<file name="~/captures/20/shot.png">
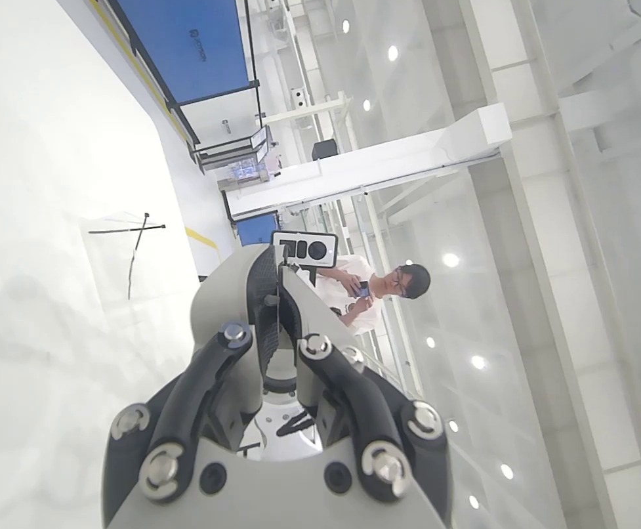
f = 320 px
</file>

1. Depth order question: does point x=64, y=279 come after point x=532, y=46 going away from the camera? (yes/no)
No.
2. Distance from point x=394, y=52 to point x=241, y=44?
2.72 m.
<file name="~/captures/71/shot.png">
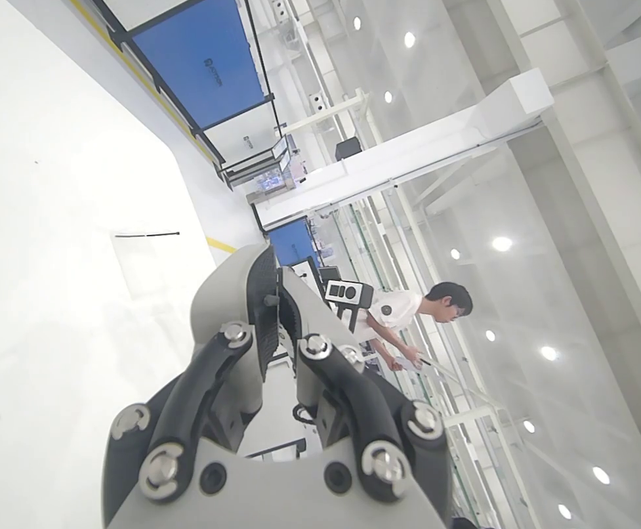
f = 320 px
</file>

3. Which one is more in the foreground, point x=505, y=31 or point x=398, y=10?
Point x=505, y=31.
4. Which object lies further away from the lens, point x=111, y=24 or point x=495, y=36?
Point x=495, y=36.
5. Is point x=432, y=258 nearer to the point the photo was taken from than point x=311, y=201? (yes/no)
No.
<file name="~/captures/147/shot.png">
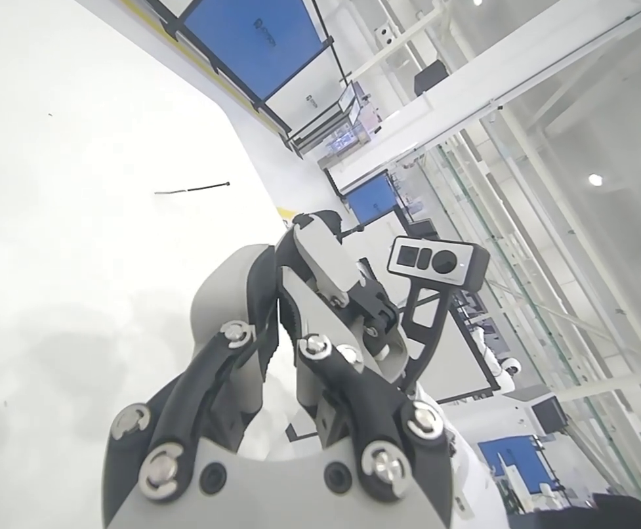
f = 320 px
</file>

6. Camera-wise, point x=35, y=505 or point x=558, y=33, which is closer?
Point x=35, y=505.
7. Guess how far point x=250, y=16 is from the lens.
1.96 m.
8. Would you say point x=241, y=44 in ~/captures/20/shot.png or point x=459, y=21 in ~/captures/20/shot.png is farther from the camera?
Point x=459, y=21 in ~/captures/20/shot.png.
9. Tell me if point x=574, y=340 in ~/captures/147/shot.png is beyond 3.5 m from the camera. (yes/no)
Yes.
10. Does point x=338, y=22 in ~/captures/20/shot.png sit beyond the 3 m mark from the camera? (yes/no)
Yes.
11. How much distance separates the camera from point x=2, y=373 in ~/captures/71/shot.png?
0.17 m.
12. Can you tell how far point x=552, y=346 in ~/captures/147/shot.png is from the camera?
4.85 m.
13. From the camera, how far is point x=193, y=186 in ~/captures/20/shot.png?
2.82 m.
